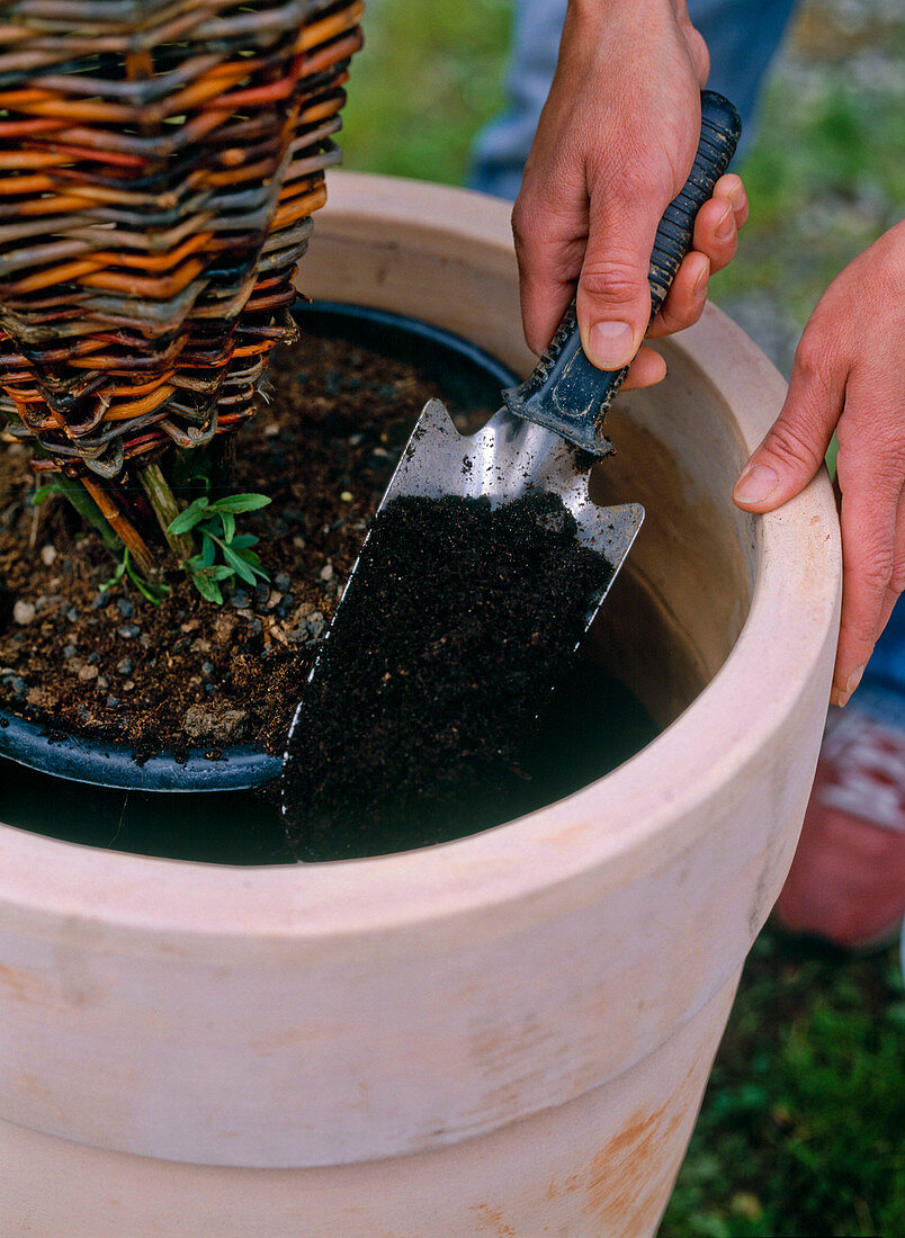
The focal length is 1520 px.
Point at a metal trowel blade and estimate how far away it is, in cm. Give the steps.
Position in the image: (501, 482)
Edges: (381, 504), (637, 504)
Span in pixels = 637 - 381 = 256 px
True span: about 8.9 cm
Distance from the camera = focal length * true span / span in pixels = 1520 * 8.9 / 256 = 52.8 cm
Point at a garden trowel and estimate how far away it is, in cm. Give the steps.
Position in the image: (544, 419)
Edges: (286, 815), (736, 116)
Span in pixels = sqrt((736 - 286)^2 + (815 - 116)^2) = 831 px
True span: about 28.6 cm
Distance from the camera = focal length * true span / span in pixels = 1520 * 28.6 / 831 = 52.3 cm
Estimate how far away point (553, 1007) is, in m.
0.391
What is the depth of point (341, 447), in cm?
58.1
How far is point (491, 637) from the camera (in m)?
0.490
